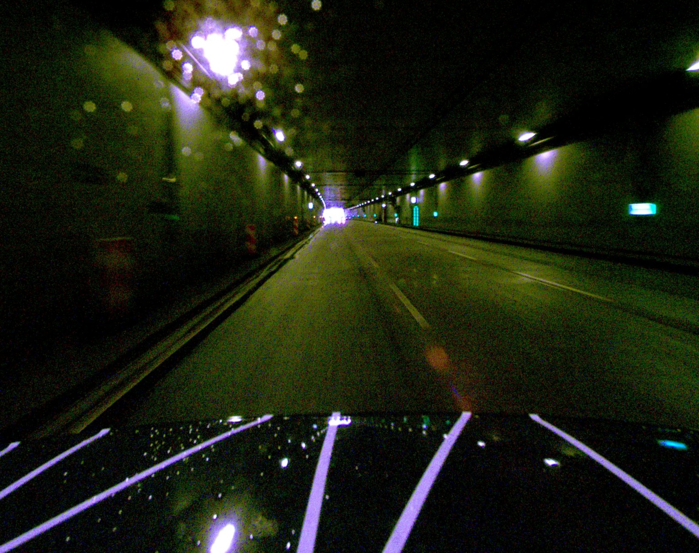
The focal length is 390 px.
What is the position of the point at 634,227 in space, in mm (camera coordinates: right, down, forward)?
(8955, -1554, 12293)

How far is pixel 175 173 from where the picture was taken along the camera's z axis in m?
7.49

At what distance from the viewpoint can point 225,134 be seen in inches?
417

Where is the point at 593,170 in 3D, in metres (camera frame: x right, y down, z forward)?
(8.83, -3.83, 13.83)

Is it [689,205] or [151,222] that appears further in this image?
[689,205]

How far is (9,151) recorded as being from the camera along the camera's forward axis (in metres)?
3.62

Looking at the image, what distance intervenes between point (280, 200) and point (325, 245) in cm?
378

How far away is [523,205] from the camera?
19.4 meters

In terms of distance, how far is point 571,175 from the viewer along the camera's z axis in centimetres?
1519

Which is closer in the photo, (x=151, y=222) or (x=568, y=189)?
(x=151, y=222)

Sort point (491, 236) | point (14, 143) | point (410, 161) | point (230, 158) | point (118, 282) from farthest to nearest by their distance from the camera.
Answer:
point (410, 161)
point (491, 236)
point (230, 158)
point (118, 282)
point (14, 143)

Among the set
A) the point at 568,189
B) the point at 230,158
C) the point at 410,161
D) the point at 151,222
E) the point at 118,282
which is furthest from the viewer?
the point at 410,161

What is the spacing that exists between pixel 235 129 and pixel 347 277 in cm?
608

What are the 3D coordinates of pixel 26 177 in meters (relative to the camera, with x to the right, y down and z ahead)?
(-3.41, -1.03, 3.85)

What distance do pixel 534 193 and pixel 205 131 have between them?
1533cm

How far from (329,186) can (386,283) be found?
39354 millimetres

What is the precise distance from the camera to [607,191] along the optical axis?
13.3 metres

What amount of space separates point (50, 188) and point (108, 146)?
4.24ft

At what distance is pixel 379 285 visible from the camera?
8935mm

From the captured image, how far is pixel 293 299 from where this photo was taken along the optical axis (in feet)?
26.0

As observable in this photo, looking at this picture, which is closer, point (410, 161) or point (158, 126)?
point (158, 126)

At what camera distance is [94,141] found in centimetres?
490

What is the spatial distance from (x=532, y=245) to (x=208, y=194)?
39.7ft
